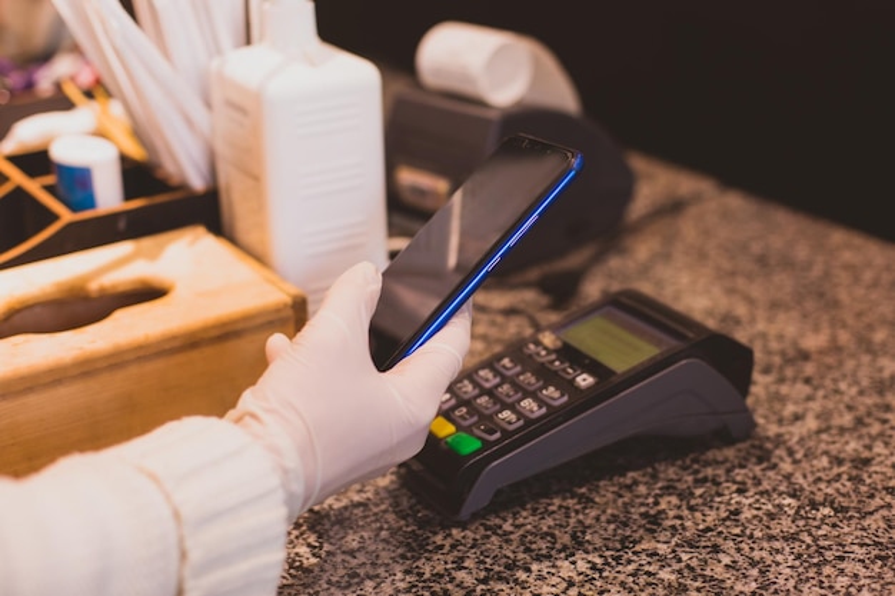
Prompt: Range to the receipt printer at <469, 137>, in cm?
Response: From where the picture was taken, the receipt printer at <469, 137> is about 102 cm away.

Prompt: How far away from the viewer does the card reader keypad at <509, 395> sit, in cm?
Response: Measured from the camera, the card reader keypad at <509, 395> is 82 cm away.

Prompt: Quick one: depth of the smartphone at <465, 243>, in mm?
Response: In camera coordinates, the smartphone at <465, 243> has a depth of 840 mm.

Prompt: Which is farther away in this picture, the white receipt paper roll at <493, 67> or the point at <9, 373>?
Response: Between the point at <9, 373> and the white receipt paper roll at <493, 67>, the one that lies farther from the camera is the white receipt paper roll at <493, 67>.

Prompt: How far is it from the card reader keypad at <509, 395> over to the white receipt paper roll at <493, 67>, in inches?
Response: Measured point to point, the card reader keypad at <509, 395> and the white receipt paper roll at <493, 67> are 11 in apart.

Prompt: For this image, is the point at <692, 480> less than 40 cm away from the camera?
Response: No.

